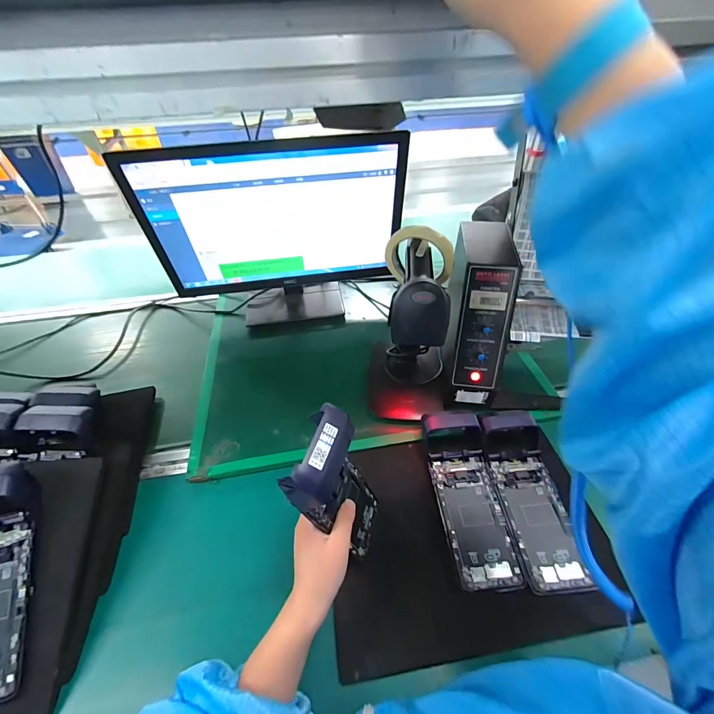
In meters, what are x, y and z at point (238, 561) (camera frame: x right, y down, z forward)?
(-0.390, 0.672, 1.130)

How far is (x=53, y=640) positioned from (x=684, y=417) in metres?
0.563

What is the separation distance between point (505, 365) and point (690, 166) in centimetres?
40.1

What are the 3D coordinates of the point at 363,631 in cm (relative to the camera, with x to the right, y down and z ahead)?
(0.7, 29.9, 37.6)

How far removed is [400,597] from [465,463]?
191 mm

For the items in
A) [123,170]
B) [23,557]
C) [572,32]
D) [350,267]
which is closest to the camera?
[572,32]

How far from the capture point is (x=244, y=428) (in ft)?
1.783

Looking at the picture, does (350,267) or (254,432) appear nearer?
(254,432)

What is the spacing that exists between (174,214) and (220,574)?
1084 mm

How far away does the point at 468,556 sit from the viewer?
412 mm

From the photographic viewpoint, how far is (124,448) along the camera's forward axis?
468 mm

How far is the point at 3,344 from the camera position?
70.8 cm

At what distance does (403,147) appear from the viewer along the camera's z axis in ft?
1.774

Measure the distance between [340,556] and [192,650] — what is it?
1.066 meters

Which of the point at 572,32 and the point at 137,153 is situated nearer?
the point at 572,32

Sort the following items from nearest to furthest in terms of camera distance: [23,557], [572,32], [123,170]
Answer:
[572,32]
[23,557]
[123,170]

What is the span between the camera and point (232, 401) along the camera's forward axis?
568 mm

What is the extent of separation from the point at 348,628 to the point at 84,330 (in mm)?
835

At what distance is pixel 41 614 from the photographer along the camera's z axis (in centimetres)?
35.8

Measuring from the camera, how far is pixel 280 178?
55.3cm

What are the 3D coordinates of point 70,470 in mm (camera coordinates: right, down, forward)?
(-342, 135, 411)

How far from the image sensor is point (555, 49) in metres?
0.156
